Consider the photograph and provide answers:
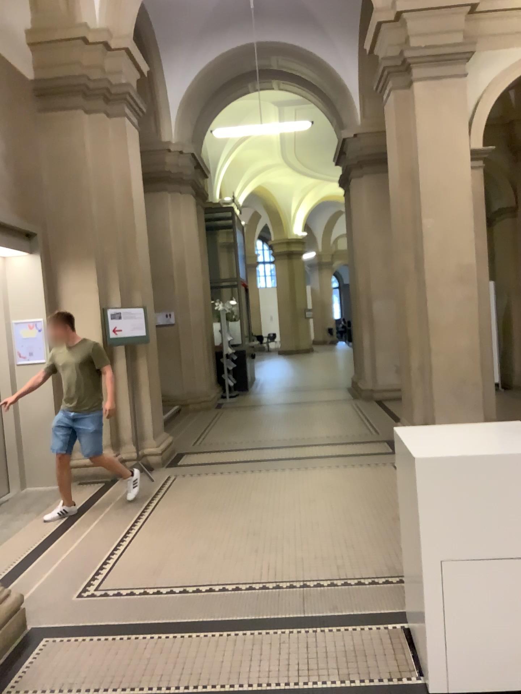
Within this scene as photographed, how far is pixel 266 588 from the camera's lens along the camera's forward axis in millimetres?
3383

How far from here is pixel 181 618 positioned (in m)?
3.11

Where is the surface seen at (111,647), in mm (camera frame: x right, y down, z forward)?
(-745, 1503, 2883)

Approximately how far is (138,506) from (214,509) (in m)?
0.69

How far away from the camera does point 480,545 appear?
7.53 ft

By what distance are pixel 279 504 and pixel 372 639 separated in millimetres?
2075

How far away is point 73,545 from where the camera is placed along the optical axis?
424 centimetres

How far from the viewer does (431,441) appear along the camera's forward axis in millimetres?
2449

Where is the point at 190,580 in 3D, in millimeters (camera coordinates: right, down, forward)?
(-438, 1441, 3562)

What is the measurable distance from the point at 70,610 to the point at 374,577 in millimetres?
1748

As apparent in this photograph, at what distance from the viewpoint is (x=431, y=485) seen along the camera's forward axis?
228 centimetres

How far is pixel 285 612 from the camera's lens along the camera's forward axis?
3.09m

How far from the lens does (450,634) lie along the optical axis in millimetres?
2320

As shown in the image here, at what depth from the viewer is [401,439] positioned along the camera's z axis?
8.47 feet

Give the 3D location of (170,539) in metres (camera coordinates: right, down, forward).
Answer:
(-0.66, 1.42, 4.23)
